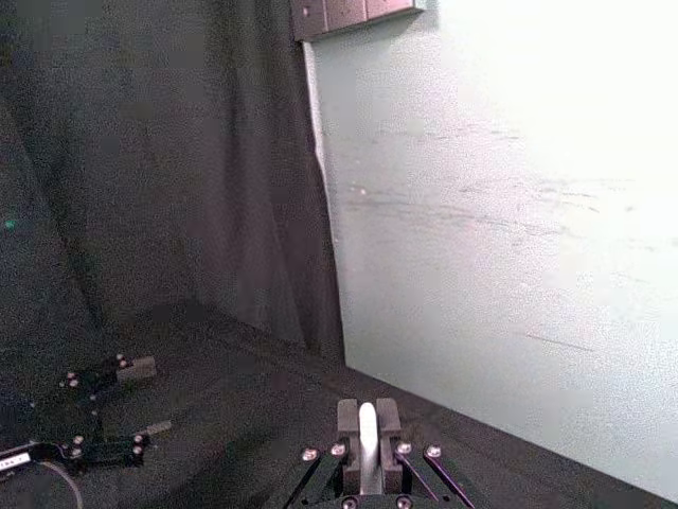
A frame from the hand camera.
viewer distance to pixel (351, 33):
0.74 meters
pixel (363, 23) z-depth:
0.69 meters
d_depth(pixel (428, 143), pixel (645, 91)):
0.21 meters
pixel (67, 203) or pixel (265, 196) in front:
pixel (67, 203)
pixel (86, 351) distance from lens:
0.68 meters
